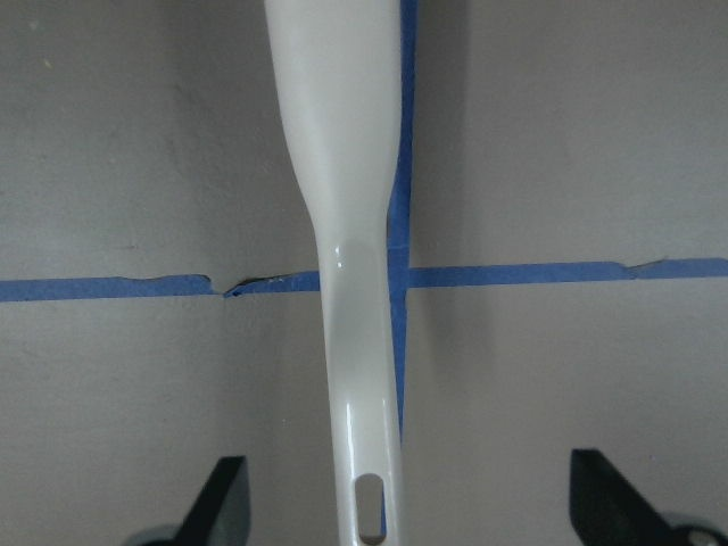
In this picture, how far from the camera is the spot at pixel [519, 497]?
30.0 centimeters
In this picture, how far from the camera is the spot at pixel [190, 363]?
25.0 centimeters
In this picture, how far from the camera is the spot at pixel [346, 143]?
16.4 centimeters
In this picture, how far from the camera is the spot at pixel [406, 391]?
26.6 centimeters
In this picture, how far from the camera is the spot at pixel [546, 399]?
27.5 centimeters
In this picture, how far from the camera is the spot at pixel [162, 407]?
25.8 centimeters
